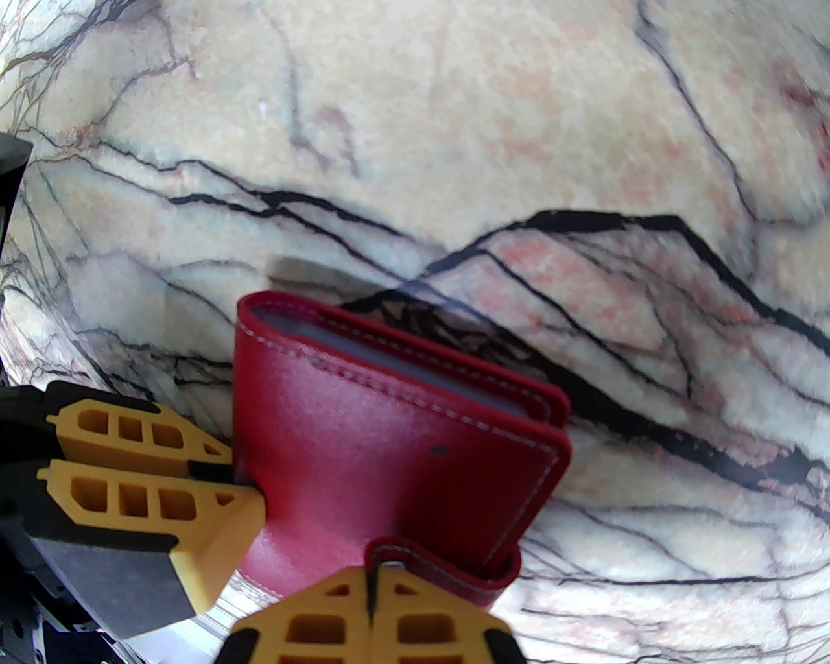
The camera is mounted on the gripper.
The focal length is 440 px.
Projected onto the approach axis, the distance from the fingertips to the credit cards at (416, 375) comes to 1.4 cm.
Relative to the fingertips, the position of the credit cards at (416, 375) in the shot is higher.
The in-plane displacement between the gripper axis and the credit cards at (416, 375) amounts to 0.6 cm right and 3.9 cm up.
